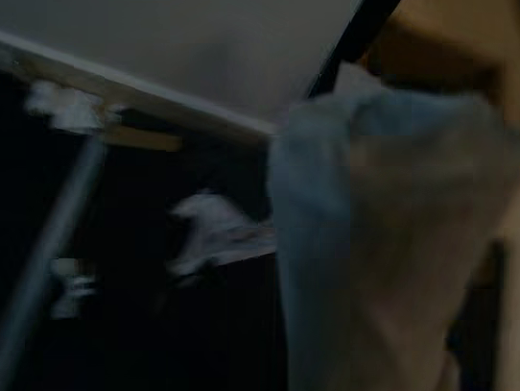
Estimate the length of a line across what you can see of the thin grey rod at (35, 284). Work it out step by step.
True span ≈ 4.2 cm
Endpoints: (21, 279), (47, 290)
Span in the image = √((47 - 21)² + (290 - 279)²) = 28 px
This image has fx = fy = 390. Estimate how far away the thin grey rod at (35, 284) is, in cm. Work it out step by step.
Depth = focal length × true span / span in the image = 390 × 4.2 / 28 = 58.5 cm
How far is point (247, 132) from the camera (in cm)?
68.4
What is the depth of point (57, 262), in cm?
61.4
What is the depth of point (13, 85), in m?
0.655
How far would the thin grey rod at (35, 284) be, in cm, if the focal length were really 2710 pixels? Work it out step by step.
Depth = focal length × true span / span in the image = 2710 × 4.2 / 28 = 406.5 cm
